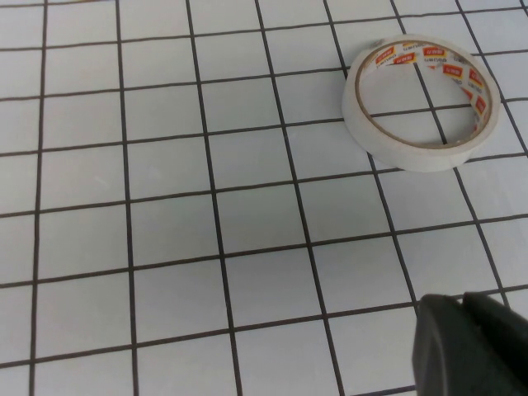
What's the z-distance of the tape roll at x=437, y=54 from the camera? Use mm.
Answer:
The depth is 357 mm.
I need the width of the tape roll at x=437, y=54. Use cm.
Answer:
Around 9.8 cm, I'd say.
